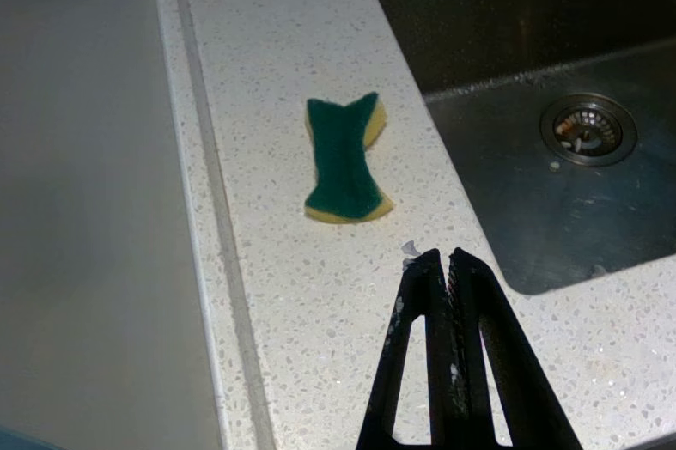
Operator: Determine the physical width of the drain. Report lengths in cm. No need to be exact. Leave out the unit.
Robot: 11
